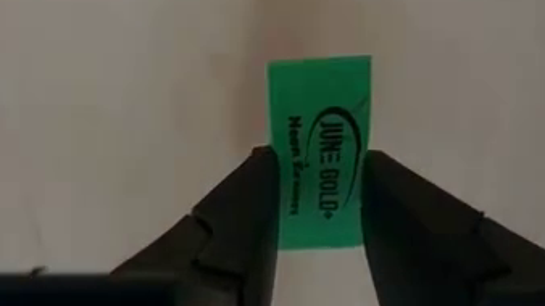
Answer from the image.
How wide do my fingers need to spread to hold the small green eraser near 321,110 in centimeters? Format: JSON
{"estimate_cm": 1.8}
